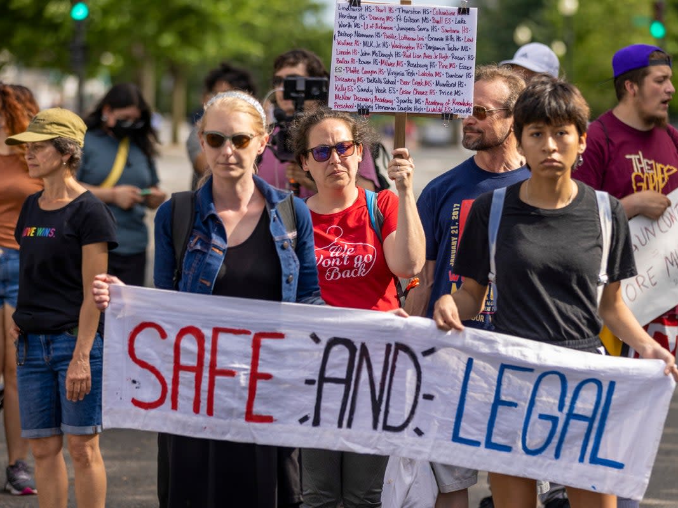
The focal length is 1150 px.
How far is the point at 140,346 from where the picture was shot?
432 cm

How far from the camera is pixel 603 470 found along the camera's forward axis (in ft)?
13.4

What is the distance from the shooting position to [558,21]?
56.5 meters

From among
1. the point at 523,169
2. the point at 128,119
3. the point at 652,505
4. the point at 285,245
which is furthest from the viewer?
the point at 128,119

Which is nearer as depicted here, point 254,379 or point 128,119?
point 254,379

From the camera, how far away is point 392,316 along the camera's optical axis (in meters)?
4.24

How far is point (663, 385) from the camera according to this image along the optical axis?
13.3ft

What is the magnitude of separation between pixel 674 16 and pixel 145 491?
49.2m

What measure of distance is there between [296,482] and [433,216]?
1347mm

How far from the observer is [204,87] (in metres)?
8.61

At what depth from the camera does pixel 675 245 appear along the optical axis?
5.58 metres

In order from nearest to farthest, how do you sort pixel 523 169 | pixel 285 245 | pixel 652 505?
1. pixel 285 245
2. pixel 523 169
3. pixel 652 505

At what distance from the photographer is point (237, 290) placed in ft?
13.5

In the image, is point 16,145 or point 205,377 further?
point 16,145

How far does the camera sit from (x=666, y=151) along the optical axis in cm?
561

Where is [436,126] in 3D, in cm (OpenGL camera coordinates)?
(673, 887, -7969)

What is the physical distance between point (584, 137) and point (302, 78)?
2.97 m

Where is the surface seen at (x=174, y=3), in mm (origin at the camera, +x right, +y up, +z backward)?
(-5679, 8651, -39803)

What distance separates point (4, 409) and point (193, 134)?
8.19 feet

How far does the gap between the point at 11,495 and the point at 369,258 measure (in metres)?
2.66

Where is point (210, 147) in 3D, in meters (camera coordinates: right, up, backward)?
(-0.45, 0.37, -4.06)

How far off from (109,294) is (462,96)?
163 centimetres
